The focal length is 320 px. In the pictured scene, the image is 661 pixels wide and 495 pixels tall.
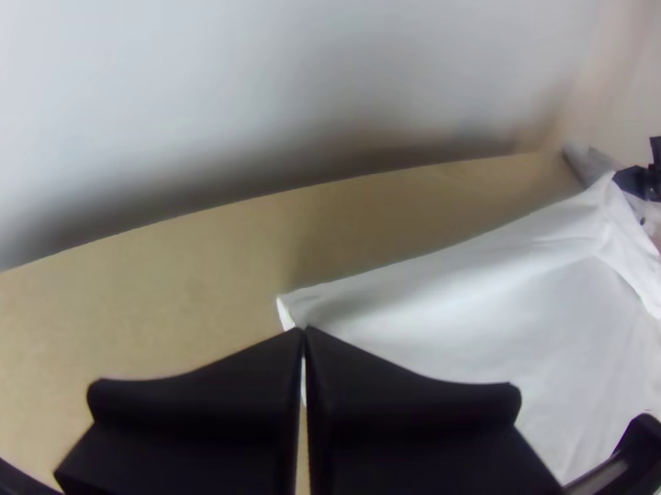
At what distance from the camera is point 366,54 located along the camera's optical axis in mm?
381

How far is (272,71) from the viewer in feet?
1.128

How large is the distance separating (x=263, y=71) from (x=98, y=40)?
20.2 cm

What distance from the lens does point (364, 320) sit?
0.186 m

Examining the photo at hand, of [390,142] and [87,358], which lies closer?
[87,358]

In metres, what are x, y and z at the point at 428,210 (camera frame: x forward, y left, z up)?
(0.273, -0.088, 0.033)

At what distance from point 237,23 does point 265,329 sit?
320mm

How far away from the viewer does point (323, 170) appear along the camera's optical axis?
508 mm

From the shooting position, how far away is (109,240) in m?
0.192

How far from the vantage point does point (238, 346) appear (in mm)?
167

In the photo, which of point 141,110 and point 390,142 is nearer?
point 141,110

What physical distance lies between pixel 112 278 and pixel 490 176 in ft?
1.286

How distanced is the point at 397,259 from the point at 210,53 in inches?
11.73

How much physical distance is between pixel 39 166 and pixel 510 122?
96.5cm

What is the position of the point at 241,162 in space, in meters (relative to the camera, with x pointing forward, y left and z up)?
(0.422, 0.123, 0.120)

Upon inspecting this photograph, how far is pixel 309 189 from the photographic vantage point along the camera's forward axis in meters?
0.261

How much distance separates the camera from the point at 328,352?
0.234 ft

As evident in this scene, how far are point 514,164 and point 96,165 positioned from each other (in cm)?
55.6

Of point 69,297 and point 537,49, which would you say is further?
point 537,49

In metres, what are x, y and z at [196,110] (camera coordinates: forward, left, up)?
(0.335, 0.160, 0.169)

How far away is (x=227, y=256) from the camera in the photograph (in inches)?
8.04

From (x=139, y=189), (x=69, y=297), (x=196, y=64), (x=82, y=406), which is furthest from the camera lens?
(x=139, y=189)

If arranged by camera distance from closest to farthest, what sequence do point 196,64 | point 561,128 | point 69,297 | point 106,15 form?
point 69,297 < point 106,15 < point 196,64 < point 561,128
